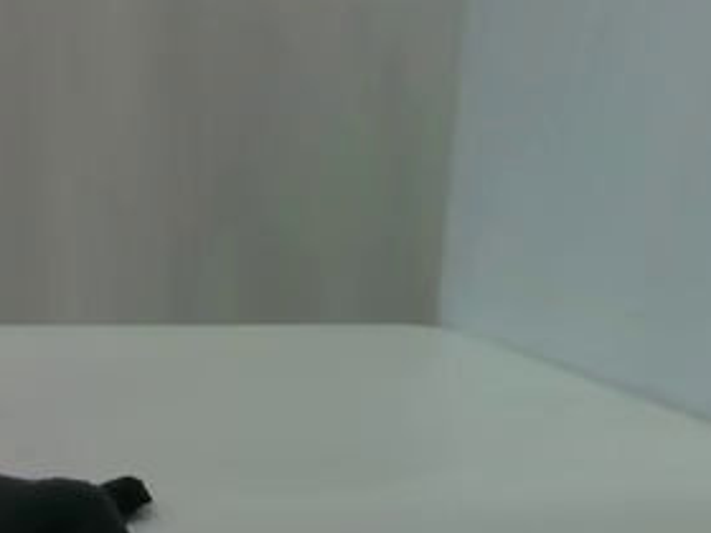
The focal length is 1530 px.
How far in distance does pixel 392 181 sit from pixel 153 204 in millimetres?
348

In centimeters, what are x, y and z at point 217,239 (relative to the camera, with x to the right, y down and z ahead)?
(-12.1, -2.3, 137.7)

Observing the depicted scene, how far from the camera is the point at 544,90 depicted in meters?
0.782

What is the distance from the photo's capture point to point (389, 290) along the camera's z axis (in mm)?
1185

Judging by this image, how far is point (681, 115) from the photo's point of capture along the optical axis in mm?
699

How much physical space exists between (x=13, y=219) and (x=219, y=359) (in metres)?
1.007

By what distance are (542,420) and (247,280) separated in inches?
27.62

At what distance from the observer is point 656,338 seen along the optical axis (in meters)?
0.713

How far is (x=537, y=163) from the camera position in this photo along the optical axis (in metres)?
0.787

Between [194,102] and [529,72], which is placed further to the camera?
[194,102]

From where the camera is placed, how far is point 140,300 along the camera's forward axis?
1.481 m

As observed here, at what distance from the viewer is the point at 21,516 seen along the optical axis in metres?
0.369

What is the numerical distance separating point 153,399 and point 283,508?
0.147 meters

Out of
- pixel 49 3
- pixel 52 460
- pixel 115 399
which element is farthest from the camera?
pixel 49 3

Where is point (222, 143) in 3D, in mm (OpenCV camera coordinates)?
(-114, -106, 1368)

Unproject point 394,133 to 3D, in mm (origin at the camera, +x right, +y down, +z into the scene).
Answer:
(30, -101, 1181)

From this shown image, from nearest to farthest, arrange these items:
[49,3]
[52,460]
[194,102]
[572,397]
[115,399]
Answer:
1. [52,460]
2. [115,399]
3. [572,397]
4. [194,102]
5. [49,3]

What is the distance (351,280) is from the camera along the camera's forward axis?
4.011 ft

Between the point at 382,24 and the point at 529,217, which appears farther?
the point at 382,24

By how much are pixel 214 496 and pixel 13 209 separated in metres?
1.218

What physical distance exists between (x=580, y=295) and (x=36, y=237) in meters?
0.987

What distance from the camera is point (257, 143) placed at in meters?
1.325

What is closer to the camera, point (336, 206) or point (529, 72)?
point (529, 72)
